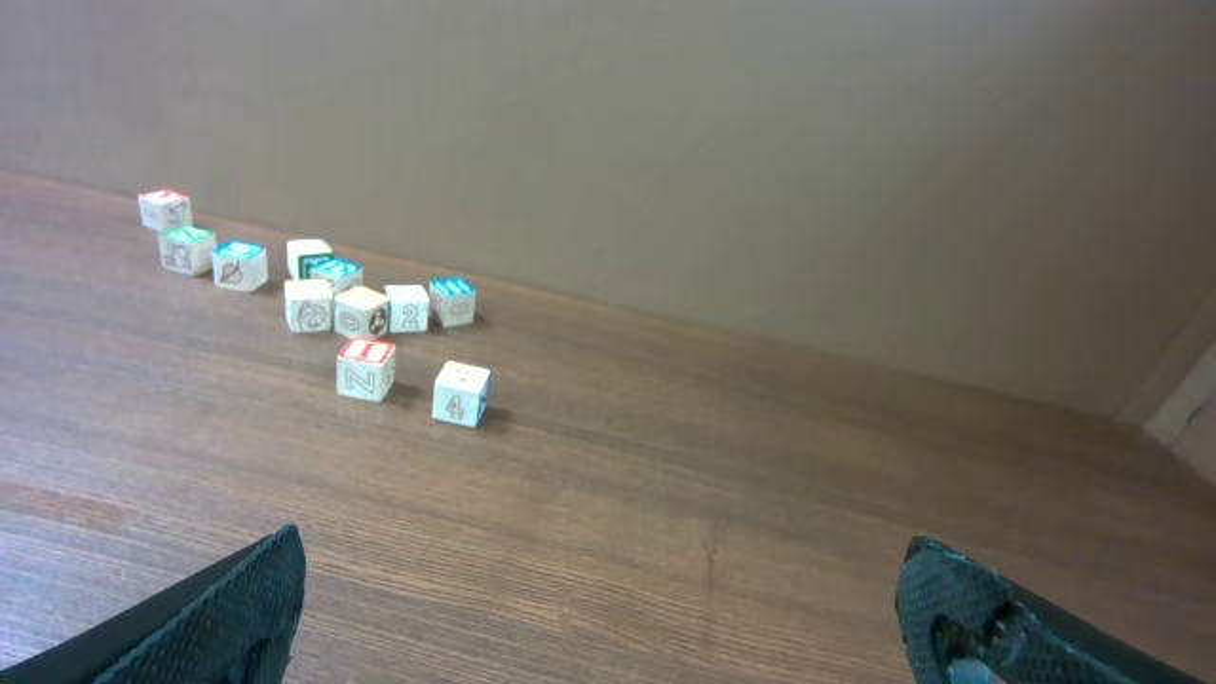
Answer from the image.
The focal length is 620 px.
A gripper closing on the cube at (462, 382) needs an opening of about 0.035 m.
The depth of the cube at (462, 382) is 0.398 m.
